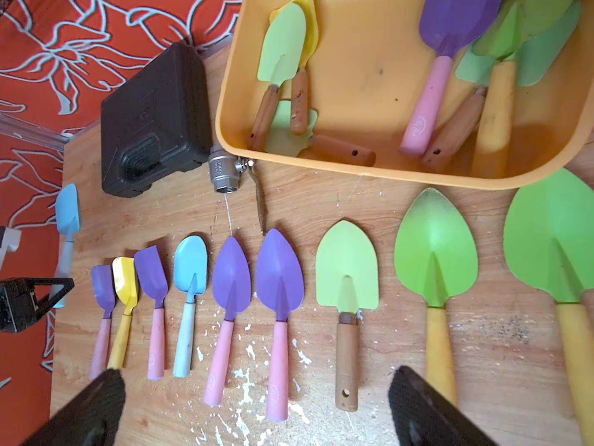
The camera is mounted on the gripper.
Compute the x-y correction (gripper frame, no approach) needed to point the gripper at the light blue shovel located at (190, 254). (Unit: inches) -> left by 4.5 in / down by 6.3 in
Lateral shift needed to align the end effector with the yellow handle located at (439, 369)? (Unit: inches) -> right by 6.5 in
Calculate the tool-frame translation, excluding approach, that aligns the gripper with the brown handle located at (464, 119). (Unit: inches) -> right by 7.8 in / up by 2.0 in
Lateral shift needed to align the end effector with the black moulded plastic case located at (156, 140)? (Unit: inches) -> left by 6.6 in
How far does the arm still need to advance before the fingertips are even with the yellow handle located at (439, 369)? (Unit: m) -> approximately 0.112 m
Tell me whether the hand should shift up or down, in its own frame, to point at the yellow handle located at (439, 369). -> down
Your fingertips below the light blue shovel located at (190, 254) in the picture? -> yes
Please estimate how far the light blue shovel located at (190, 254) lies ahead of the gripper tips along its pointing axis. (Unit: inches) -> approximately 12.9 in
